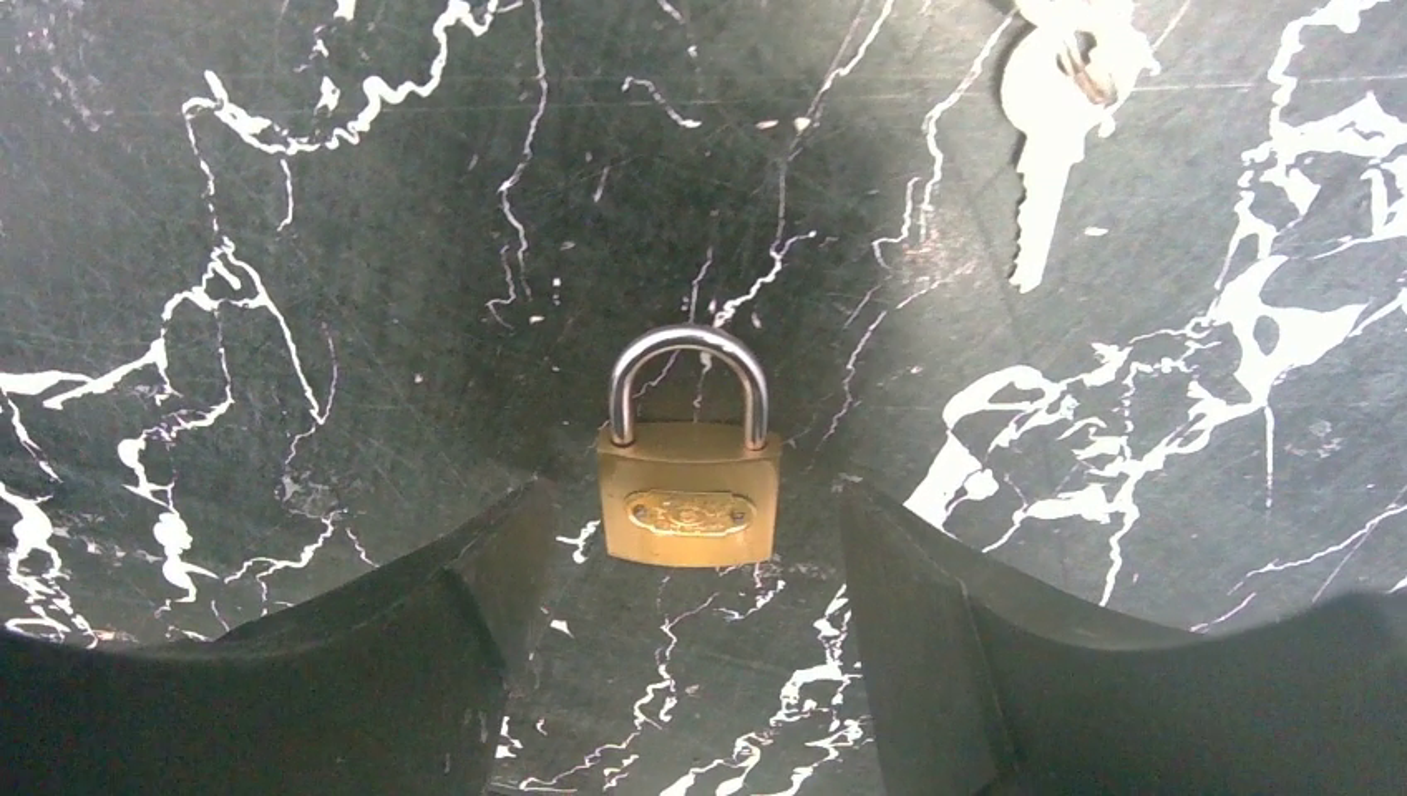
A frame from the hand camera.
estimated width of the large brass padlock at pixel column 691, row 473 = 0.04 m
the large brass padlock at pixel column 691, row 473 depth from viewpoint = 0.14 m
